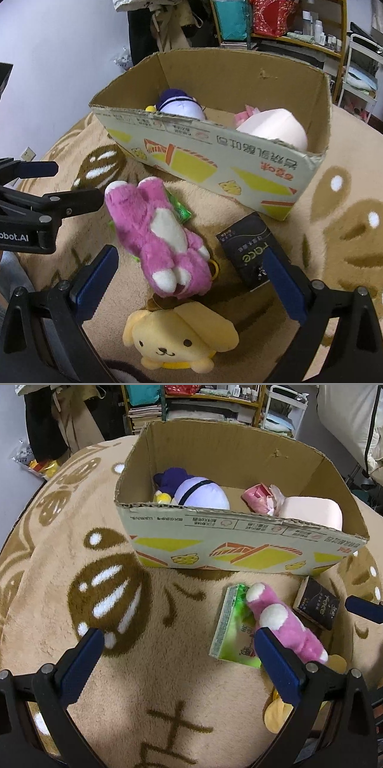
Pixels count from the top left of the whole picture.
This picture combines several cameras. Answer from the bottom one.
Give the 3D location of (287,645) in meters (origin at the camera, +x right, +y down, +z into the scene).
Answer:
(0.071, 0.051, 0.116)

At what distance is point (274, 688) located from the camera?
17.0 cm

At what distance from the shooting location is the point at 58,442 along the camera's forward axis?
551 millimetres

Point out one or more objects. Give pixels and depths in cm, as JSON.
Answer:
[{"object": "green packet", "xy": [234, 629], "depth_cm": 15.7}, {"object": "bear", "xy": [283, 623], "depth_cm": 10.7}, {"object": "pale pink cushion", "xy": [313, 513], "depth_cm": 15.5}, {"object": "round beige rug", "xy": [122, 679], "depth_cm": 16.5}, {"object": "box", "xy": [241, 549], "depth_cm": 15.8}]

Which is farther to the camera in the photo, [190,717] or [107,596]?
[107,596]

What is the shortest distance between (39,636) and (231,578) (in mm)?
260

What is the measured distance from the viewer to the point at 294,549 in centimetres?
15.4

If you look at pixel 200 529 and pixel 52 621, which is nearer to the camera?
pixel 200 529

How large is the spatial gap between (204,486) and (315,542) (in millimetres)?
127

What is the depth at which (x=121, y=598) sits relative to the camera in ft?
0.643

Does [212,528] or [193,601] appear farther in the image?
[193,601]

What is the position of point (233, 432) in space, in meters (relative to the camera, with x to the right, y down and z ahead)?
(0.054, -0.172, 0.165)

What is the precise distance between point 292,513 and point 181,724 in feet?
0.859

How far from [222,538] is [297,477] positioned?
19.7 centimetres

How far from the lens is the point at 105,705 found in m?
0.151

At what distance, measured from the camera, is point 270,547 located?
0.502 ft

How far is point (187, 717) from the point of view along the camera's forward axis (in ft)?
0.508

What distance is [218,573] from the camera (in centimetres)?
21.3
